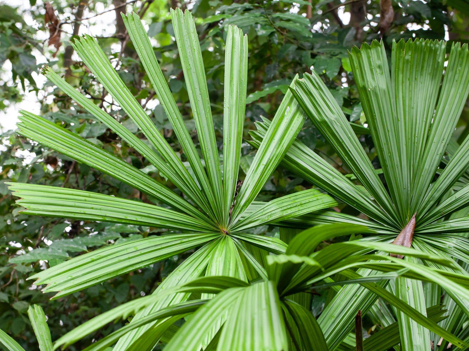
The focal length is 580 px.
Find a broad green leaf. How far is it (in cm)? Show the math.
Position in the image: (199, 103)
Edge pixels: (178, 8), (223, 226)
Span in pixels = √((223 - 178)² + (226 - 8)²) = 223 px
True span ≈ 41.7 cm
Distance from the camera = focal length · true span / span in pixels = 580 · 41.7 / 223 = 108.5 cm
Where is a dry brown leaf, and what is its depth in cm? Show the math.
Position in the image: (53, 27)
Edge pixels: (48, 1), (55, 56)
Span in pixels = √((55 - 48)² + (56 - 1)²) = 55 px
True span ≈ 20.3 cm
Distance from the camera = focal length · true span / span in pixels = 580 · 20.3 / 55 = 214.1 cm
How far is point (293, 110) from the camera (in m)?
1.093
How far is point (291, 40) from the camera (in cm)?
188.6
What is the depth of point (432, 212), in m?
1.058
